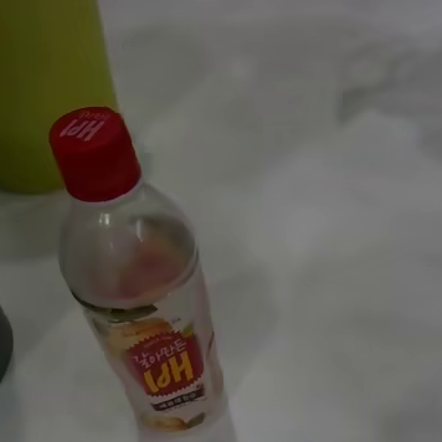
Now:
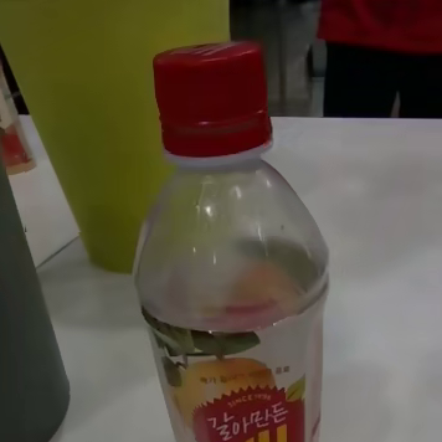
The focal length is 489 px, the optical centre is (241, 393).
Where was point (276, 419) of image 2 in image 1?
[178, 349]
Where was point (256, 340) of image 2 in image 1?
[154, 309]
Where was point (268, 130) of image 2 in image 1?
[139, 172]
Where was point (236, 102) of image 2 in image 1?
[114, 166]
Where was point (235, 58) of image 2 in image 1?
[108, 142]
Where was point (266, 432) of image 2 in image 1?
[173, 358]
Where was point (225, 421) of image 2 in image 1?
[144, 357]
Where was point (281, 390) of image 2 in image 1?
[177, 332]
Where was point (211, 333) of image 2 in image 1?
[124, 309]
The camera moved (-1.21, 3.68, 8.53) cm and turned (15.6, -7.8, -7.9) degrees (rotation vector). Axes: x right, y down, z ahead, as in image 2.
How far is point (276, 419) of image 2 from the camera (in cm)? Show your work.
Same point in image 1: (178, 349)
Lens distortion: small
Corrected for the turn = (178, 349) rotated by (-15.6, 7.8, 7.9) degrees = (242, 479)
Disparity in y = 479 - 419 = 60 px
Pixels from centre = 479 - 393 = 86 px
Depth = (focal length * move down - pixels from centre * move ahead) / disparity = (489 * 3.68 - 86 * 8.53) / 60 = (1799.52 - 733.58) / 60 = 1065.94 / 60 = 17.8 cm
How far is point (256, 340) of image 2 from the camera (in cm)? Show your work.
Same point in image 1: (154, 309)
Lens distortion: small
Corrected for the turn = (154, 309) rotated by (-15.6, 7.8, 7.9) degrees = (225, 437)
Disparity in y = 437 - 340 = 97 px
Pixels from centre = 437 - 393 = 44 px
Depth = (focal length * move down - pixels from centre * move ahead) / disparity = (489 * 3.68 - 44 * 8.53) / 97 = (1799.52 - 375.32) / 97 = 1424.2 / 97 = 14.7 cm
